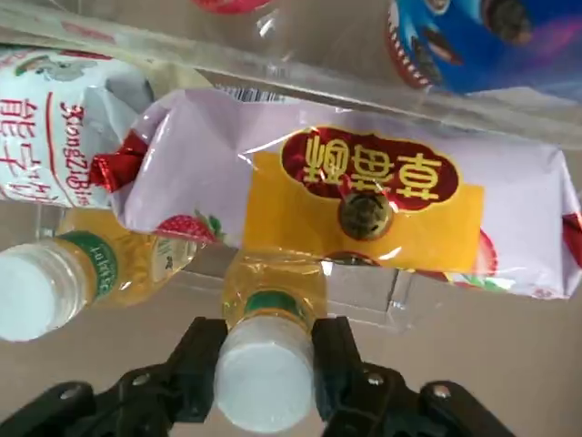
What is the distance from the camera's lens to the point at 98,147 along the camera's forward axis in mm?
126

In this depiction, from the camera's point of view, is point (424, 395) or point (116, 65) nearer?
point (424, 395)

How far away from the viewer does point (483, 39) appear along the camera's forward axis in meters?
0.069

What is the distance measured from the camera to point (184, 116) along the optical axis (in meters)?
0.120

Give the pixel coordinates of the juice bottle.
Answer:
(272, 296)

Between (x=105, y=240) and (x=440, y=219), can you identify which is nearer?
(x=440, y=219)

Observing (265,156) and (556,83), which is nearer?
(556,83)

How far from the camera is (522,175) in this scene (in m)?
0.125

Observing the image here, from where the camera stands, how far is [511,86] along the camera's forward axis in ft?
0.256

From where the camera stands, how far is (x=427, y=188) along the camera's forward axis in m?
0.121

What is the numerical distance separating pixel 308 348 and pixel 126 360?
27.8 centimetres

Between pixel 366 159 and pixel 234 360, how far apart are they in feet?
0.262

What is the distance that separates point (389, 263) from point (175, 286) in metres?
0.239

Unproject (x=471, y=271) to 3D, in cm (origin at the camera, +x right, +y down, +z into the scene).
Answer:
(6.3, 1.8, 12.4)

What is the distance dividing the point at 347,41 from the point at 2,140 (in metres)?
0.234

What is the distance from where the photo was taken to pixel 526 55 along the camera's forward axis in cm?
6.2

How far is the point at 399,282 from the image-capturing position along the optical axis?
308mm

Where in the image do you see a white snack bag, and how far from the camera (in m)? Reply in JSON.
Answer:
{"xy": [55, 137], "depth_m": 0.124}

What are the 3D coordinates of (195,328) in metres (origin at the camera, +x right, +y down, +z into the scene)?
(-0.036, 0.039, 0.129)
